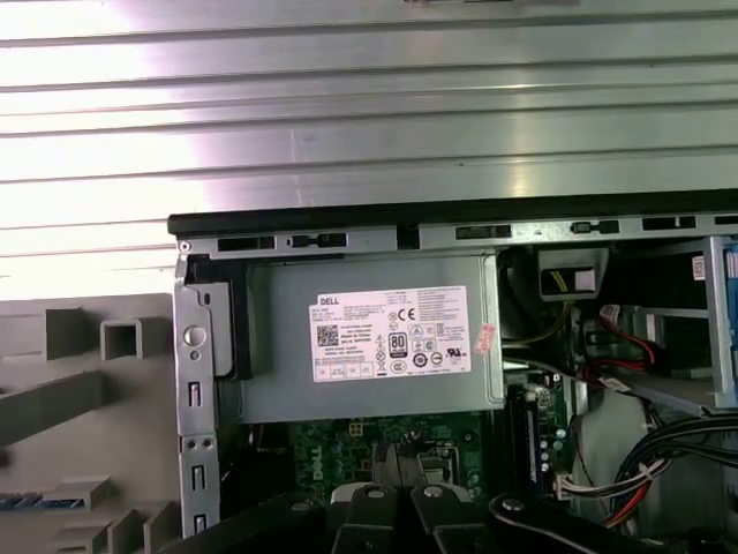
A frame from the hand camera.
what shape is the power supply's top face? it's roughly rectangular.
what is distance of the power supply at x=370, y=339 to the camera
Report lengths in centimeters. Roughly is fine. 22
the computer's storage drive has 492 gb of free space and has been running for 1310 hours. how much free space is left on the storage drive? 492 gb
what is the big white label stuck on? it's on the grey metal power supply.
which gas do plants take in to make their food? carbon dioxide
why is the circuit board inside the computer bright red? it's not red, the circuit board is green.
